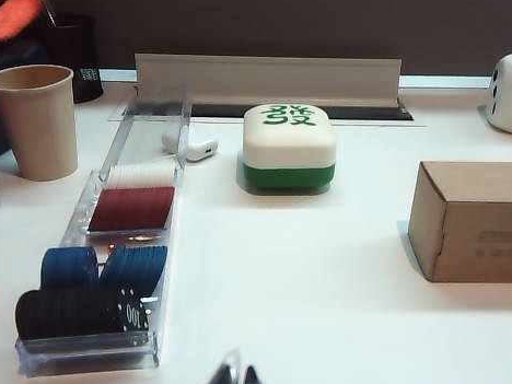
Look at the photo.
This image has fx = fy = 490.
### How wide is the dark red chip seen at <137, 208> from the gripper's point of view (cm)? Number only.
3.4

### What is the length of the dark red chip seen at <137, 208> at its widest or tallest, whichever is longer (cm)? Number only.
5.6

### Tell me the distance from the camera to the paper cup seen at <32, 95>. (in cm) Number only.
42.9

